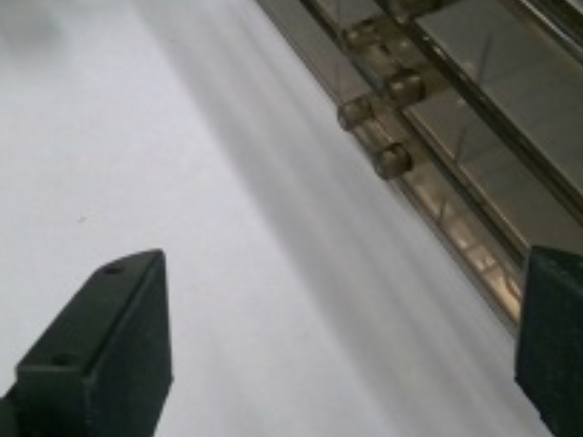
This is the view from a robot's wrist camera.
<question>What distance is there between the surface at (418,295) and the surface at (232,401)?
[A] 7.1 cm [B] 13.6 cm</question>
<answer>A</answer>
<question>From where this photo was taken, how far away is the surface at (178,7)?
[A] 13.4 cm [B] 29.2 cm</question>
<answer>B</answer>
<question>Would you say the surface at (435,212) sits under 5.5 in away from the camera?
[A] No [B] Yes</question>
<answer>A</answer>
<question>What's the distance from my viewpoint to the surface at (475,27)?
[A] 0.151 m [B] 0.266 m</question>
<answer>A</answer>
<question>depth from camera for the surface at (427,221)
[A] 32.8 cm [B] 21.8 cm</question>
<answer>B</answer>
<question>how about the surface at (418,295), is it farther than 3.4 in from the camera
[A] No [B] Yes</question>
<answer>B</answer>
